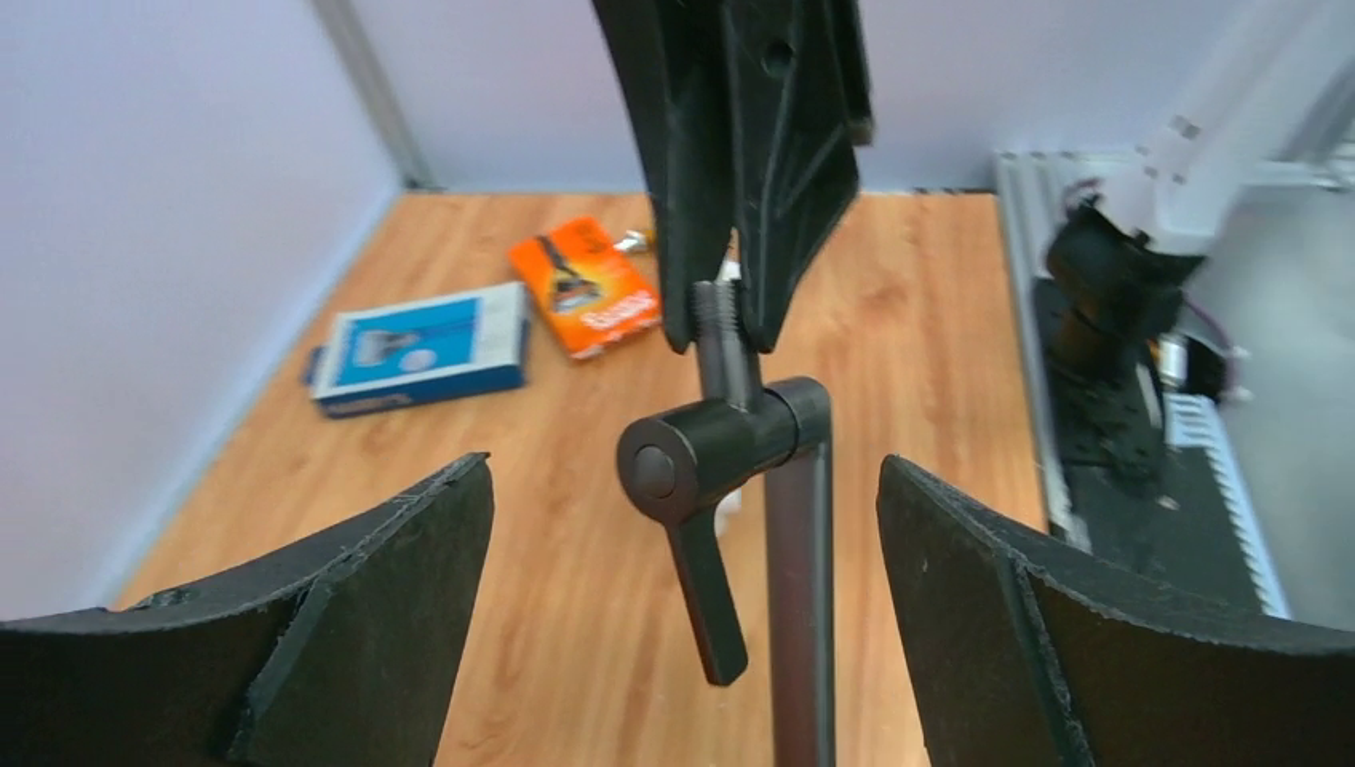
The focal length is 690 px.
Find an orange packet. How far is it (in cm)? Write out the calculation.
Position in the image: (595, 296)
Edges: (540, 311), (627, 260)
Size in pixels = sqrt((627 - 540)^2 + (311 - 260)^2) = 101 px
Physical size ≈ 10.0 cm
Distance = focal length * physical size / size in pixels = 690 * 10.0 / 101 = 68.3 cm
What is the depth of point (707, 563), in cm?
19.4
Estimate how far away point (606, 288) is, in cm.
67.3
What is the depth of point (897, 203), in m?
0.73
